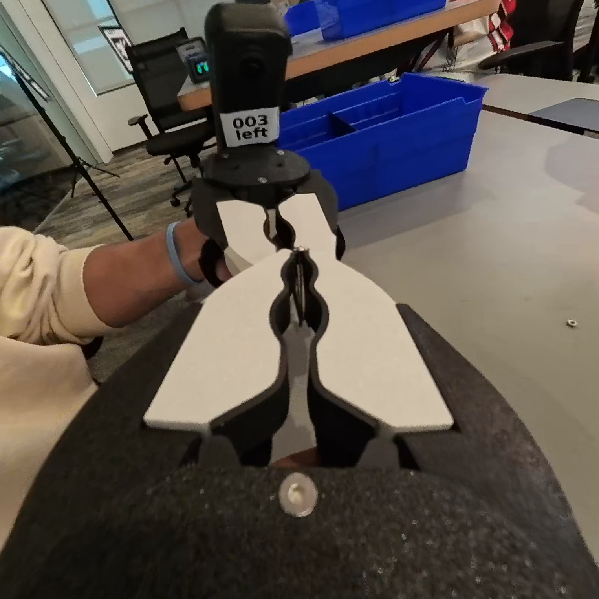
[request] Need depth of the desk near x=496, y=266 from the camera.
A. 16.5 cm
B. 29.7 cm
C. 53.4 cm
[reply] B.
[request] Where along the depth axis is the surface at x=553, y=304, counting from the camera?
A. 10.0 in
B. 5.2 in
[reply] A.
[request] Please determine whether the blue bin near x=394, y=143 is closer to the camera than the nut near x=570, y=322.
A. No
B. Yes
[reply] A.
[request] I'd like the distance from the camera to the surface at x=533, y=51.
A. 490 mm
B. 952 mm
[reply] B.
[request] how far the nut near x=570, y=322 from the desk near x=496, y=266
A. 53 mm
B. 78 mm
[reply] B.
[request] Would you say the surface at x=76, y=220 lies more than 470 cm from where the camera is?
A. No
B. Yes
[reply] A.
